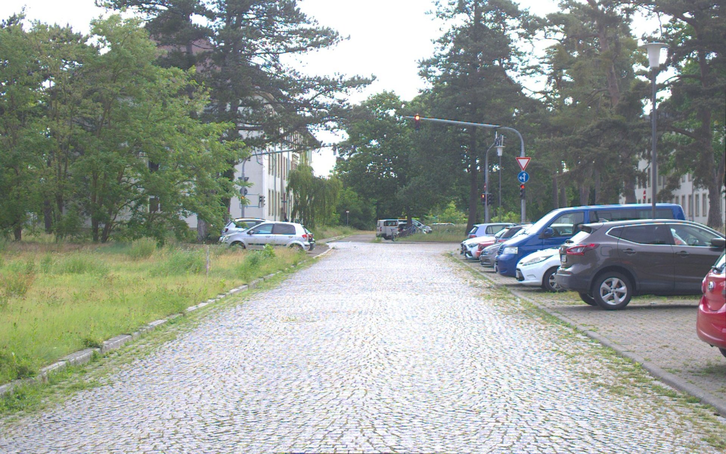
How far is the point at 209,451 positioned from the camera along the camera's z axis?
8.84m

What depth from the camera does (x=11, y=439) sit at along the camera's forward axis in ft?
33.1

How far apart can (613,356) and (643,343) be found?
155 centimetres

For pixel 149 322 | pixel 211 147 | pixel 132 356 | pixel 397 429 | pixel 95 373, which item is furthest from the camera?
pixel 211 147

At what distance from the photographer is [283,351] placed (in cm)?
1555

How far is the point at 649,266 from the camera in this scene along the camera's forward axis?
22.6 metres

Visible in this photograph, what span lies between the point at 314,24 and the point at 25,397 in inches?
2667

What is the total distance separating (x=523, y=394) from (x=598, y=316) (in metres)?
10.8

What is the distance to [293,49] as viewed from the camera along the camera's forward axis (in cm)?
7729

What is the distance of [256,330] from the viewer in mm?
18761

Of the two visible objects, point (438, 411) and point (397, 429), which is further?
point (438, 411)

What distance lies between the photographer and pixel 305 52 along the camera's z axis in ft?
250

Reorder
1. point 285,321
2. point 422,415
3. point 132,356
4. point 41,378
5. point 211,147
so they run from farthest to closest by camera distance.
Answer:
point 211,147 → point 285,321 → point 132,356 → point 41,378 → point 422,415

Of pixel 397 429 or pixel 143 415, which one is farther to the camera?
pixel 143 415

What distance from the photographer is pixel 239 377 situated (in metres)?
13.0

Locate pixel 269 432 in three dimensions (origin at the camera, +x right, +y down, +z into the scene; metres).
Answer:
(-0.67, 1.52, 9.48)

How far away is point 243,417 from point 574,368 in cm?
500

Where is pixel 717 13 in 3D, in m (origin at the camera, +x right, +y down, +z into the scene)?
(16.29, -9.49, 59.20)

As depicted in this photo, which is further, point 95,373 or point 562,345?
point 562,345

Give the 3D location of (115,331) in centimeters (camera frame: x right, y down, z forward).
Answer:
(-319, 141, 1683)

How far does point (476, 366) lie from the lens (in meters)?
13.9

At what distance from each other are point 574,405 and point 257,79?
204 feet

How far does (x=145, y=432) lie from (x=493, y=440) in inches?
105
